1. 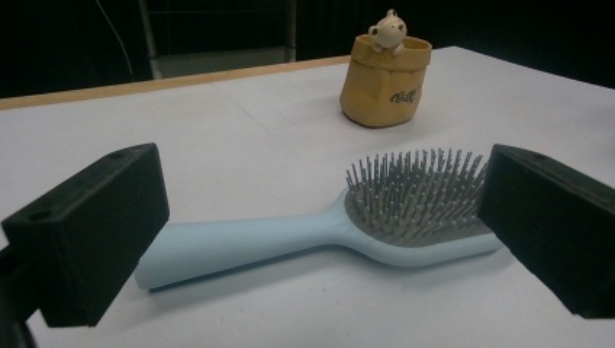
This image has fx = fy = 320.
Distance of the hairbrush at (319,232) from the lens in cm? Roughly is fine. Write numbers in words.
Eighteen centimetres.
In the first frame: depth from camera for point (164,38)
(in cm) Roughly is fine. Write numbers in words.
One hundred fifty-three centimetres.
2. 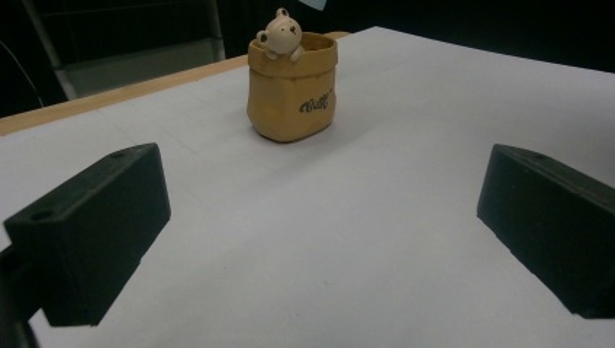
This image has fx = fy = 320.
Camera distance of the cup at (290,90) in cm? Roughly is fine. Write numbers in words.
Twenty-six centimetres.
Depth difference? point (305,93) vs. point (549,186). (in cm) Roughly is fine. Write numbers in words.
Nineteen centimetres.
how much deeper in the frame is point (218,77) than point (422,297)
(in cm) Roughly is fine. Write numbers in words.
Twenty-five centimetres.
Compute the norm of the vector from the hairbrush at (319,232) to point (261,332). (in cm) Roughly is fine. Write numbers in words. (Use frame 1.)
Six centimetres.
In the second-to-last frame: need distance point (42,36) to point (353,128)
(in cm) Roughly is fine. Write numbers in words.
One hundred fifty-eight centimetres.
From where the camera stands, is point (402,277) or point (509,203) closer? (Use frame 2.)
Point (509,203).
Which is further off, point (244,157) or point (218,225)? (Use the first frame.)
Point (244,157).
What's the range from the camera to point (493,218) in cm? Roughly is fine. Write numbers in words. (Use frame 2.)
Eight centimetres.
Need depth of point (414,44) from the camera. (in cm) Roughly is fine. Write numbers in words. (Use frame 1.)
Thirty-three centimetres.
